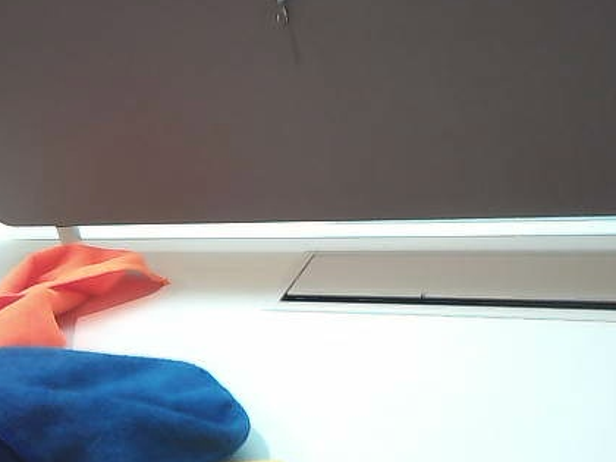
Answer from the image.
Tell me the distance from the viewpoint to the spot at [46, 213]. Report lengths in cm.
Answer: 78.0 cm or so.
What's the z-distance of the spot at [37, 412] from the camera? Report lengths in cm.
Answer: It's roughly 32.7 cm from the lens.
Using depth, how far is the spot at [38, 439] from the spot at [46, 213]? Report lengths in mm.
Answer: 502 mm or so.
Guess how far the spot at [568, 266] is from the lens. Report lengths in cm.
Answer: Maybe 54.9 cm.
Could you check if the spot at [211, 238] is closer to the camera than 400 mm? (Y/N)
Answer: N
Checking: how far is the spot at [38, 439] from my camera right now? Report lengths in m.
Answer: The camera is 0.323 m from the spot at [38, 439].
